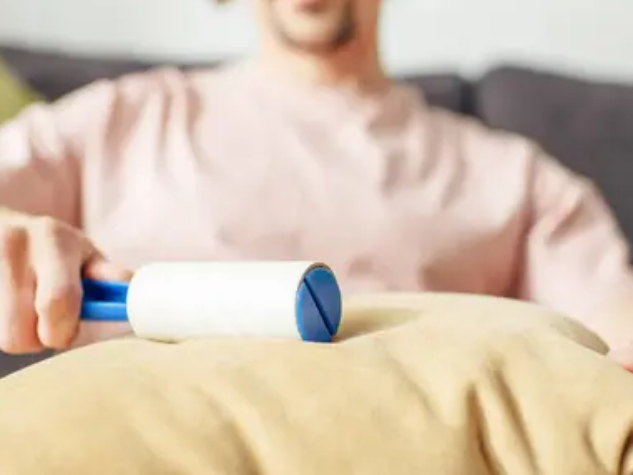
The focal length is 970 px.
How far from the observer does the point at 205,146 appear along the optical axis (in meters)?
0.90

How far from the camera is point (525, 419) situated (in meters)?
0.39

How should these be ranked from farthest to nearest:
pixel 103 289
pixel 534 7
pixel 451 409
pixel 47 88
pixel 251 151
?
1. pixel 534 7
2. pixel 47 88
3. pixel 251 151
4. pixel 103 289
5. pixel 451 409

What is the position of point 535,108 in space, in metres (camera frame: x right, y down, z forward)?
(0.34, -0.20, 1.50)

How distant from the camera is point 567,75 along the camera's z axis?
1.57 meters

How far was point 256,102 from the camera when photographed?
0.95 m

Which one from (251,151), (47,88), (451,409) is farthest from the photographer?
(47,88)

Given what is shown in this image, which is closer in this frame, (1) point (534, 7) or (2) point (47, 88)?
(2) point (47, 88)

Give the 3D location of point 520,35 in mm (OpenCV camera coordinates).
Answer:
(382, -377, 1819)

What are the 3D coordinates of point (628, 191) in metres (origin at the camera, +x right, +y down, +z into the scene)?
(0.46, -0.07, 1.43)

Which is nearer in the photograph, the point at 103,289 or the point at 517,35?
the point at 103,289

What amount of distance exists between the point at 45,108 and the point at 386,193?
12.8 inches

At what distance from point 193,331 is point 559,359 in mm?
176

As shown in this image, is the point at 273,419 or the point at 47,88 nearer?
the point at 273,419

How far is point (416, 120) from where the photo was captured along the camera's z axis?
1007 mm

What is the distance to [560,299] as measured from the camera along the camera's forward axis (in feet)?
2.89

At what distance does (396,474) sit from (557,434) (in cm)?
7

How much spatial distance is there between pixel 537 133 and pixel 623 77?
1.31ft

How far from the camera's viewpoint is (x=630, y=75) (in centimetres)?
179

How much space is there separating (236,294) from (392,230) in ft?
1.36

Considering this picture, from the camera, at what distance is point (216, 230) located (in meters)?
0.82

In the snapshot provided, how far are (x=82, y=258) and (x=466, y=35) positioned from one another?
1.41 metres

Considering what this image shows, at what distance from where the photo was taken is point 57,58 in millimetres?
1576
